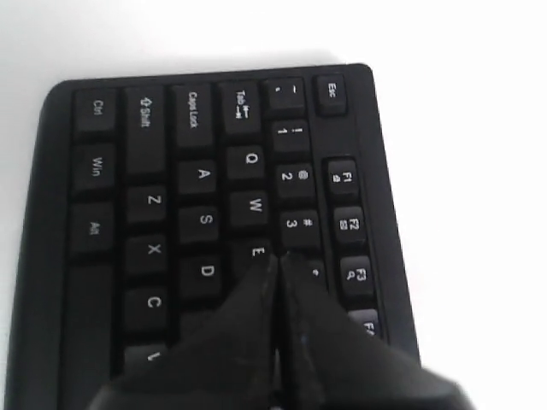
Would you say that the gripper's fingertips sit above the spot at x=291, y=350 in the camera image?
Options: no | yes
yes
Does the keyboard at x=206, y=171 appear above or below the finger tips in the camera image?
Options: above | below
above
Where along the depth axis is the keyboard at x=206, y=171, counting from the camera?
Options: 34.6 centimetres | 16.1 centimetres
16.1 centimetres
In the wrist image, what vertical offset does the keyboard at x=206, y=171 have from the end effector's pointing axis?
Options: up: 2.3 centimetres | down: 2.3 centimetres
up: 2.3 centimetres
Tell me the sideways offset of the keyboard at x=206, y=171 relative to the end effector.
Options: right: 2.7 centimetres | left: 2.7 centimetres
left: 2.7 centimetres
